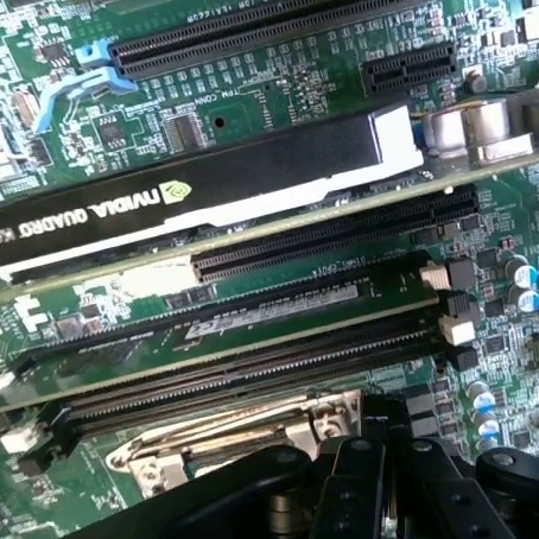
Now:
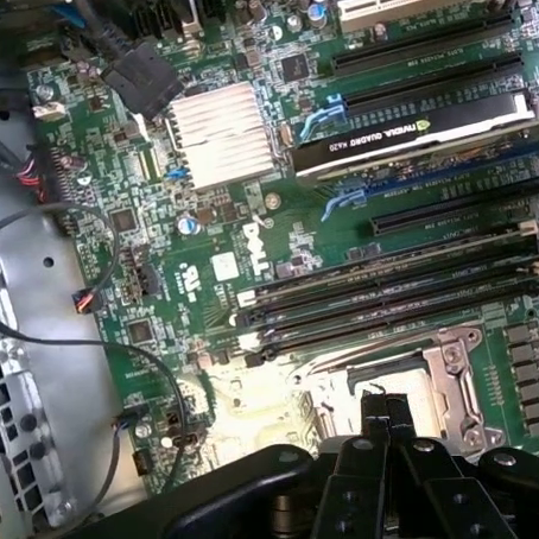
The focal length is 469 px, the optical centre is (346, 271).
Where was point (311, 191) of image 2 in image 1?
hidden
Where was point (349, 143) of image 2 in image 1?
[19, 231]
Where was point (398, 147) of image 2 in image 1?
[128, 239]
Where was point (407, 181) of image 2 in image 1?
hidden
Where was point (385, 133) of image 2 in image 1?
[94, 210]
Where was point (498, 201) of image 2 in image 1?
[392, 228]
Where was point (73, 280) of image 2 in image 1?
out of view
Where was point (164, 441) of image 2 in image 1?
out of view
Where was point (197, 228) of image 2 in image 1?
out of view
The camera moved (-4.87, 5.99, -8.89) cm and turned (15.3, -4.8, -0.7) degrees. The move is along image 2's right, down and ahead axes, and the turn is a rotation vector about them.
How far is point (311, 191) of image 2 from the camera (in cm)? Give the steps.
Match in image 1: hidden, so can't triangulate
Depth ≈ 24.0 cm
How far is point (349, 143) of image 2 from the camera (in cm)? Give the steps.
Match in image 1: (19, 231)
Lens distortion: small
Corrected for the turn = (19, 231) rotated by (-15.3, 4.8, 0.7) degrees = (71, 353)
Disparity in x = 71 - 349 = -278 px
Pixels from centre = 71 - 346 = -275 px
Depth = (focal length × move right - pixels from centre × move ahead) / disparity = (469 × (-4.87) - (-275) × (-8.89)) / (-278) = (-2284.03 - 2444.75) / (-278) = -4728.78 / (-278) = 17.0 cm
